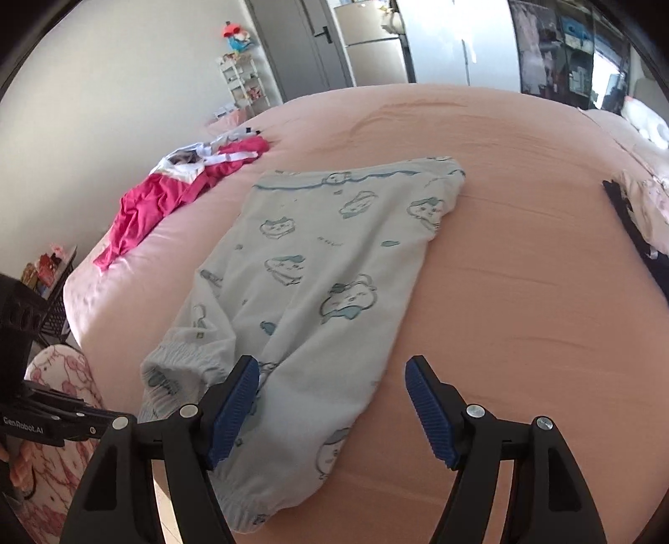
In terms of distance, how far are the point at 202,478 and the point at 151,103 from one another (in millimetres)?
2420

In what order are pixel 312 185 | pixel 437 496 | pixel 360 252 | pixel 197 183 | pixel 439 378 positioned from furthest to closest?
pixel 197 183, pixel 312 185, pixel 360 252, pixel 439 378, pixel 437 496

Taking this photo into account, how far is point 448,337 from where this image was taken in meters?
0.14

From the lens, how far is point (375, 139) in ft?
1.27

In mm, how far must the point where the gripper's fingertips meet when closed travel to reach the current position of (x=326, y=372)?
11

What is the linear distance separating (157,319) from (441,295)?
0.876ft

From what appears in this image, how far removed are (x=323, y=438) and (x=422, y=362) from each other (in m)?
0.06

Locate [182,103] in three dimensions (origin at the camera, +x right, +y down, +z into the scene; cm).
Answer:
(-130.8, -159.6, 149.3)

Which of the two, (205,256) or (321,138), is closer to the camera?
(205,256)

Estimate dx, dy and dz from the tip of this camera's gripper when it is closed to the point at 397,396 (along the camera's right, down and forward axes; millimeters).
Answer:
(32, 21, 2)

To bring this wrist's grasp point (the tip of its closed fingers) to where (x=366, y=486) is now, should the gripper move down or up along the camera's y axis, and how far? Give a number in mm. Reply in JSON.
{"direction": "down", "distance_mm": 61}

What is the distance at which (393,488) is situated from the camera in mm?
99

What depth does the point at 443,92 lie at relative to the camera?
0.63 meters

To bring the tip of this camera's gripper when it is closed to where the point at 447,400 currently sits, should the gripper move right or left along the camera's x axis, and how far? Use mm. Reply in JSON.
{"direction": "right", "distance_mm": 37}

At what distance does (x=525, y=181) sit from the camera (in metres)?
0.23

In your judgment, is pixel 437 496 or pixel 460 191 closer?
pixel 437 496

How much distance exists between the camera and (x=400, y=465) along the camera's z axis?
0.11 meters

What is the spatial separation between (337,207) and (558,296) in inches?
8.49

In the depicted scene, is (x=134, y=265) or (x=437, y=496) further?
(x=134, y=265)

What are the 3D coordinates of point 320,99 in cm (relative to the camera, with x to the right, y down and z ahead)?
(-6.3, -78.7, 86.6)

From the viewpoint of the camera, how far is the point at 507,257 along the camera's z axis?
17.1 centimetres

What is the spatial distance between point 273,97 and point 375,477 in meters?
3.17

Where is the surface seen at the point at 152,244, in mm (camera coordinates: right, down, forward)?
(-310, -78, 356)

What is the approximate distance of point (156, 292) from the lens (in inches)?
10.21

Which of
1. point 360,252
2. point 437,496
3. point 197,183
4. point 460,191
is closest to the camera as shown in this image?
point 437,496

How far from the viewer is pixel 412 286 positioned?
17.2 centimetres

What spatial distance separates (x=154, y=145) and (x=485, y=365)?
2349 millimetres
